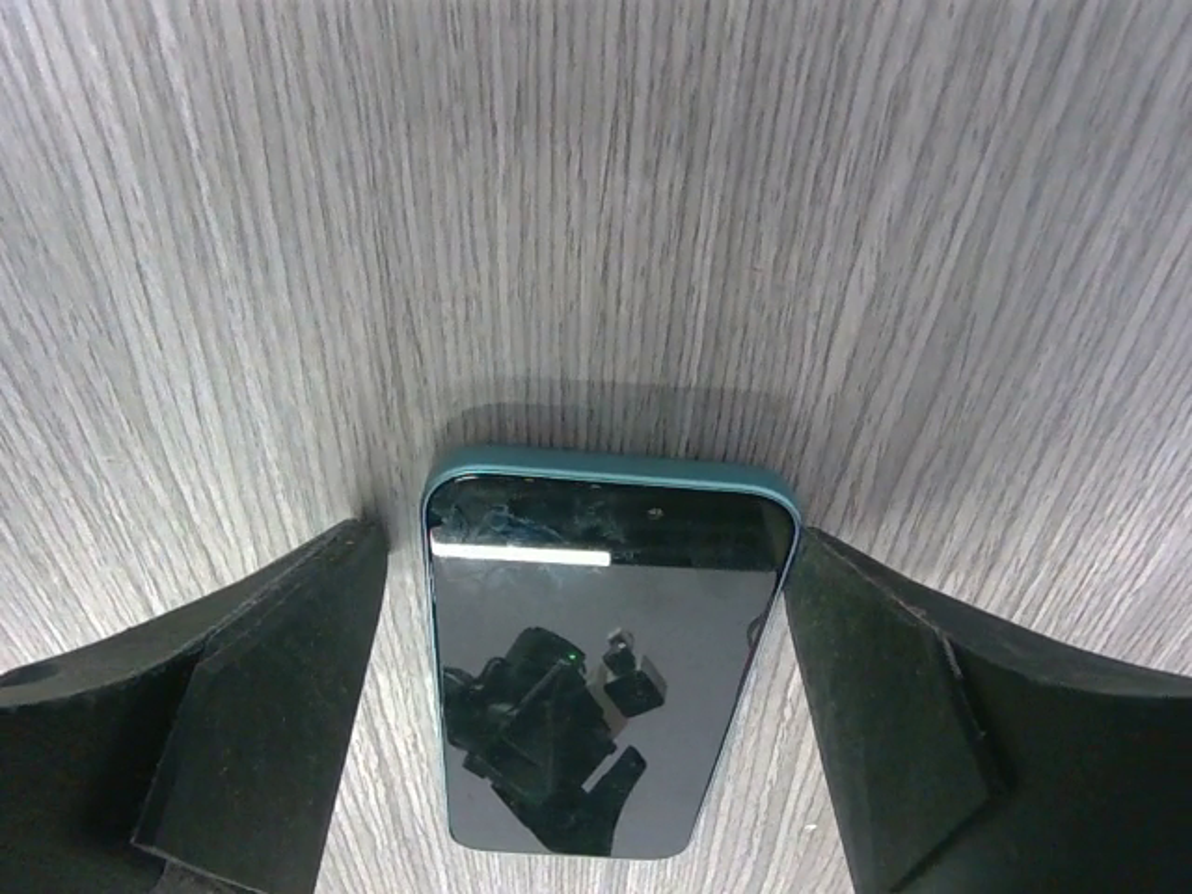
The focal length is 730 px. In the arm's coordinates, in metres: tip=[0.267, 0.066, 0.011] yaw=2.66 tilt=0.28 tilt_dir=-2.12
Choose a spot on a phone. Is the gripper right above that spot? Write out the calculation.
Phone: at (606, 585)
Going straight down, the gripper lands at: (581, 540)
Gap right in the image ≈ 0.005 m
Gap up in the image ≈ -0.002 m
Image right, in the arm's axes = (cos(yaw), sin(yaw)) = (cos(2.66), sin(2.66)) = (-0.886, 0.463)
Image up, in the arm's axes = (-sin(yaw), cos(yaw)) = (-0.463, -0.886)
Move = gap right × image right + gap up × image up = 0.005 × (-0.886, 0.463) + (-0.002) × (-0.463, -0.886) = (-0.004, 0.004) m
Target = tip + move = (0.267, 0.066) + (-0.004, 0.004) = (0.263, 0.070) m
Length of the move = √((-0.004)² + 0.004²) = 0.006 m
Lined up (within 0.02 m)? 0.006 < 0.02, so yes
